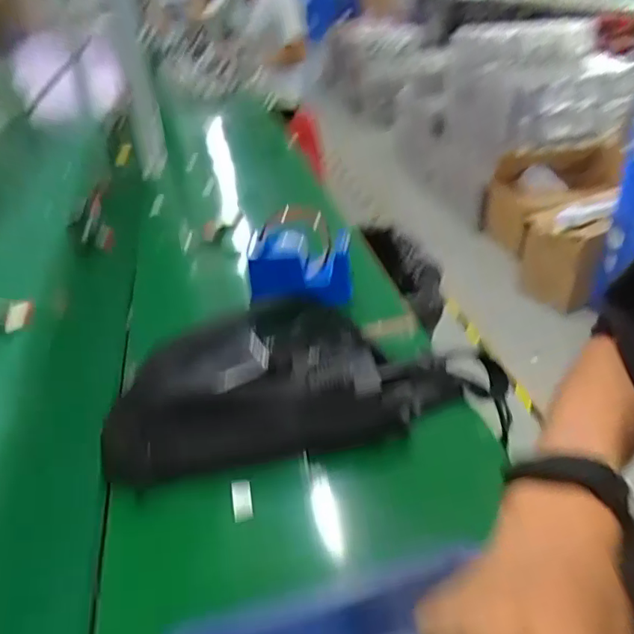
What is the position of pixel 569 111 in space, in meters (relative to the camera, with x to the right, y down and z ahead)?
(1.126, -0.919, 2.398)

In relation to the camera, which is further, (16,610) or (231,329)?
(16,610)

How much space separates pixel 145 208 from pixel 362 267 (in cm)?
45.8

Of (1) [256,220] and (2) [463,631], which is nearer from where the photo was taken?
(2) [463,631]

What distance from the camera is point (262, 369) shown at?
20.69 inches

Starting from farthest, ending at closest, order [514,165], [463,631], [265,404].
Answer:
[514,165] → [265,404] → [463,631]

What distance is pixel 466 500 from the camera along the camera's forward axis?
0.522 meters

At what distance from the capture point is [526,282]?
6.516 feet

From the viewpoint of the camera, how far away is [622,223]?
167.3cm

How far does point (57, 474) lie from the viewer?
0.874 meters

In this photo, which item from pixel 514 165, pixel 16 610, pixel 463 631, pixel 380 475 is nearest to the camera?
pixel 463 631

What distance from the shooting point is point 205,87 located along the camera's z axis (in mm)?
1925

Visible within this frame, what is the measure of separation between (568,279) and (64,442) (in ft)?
5.764

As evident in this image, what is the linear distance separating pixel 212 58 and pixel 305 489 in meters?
2.145

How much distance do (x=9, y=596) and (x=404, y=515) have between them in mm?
555

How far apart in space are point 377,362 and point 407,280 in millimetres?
595

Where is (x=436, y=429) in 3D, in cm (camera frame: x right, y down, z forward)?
(11.5, 10.8, 51.8)

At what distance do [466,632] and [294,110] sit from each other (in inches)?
108.13

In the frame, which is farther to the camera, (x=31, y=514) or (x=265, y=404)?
(x=31, y=514)

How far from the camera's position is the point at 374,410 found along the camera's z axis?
481mm

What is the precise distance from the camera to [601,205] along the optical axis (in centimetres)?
203.7

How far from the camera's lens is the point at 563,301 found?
2.031 meters

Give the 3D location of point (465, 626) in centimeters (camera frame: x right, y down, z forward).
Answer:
(5.5, 11.5, 20.1)
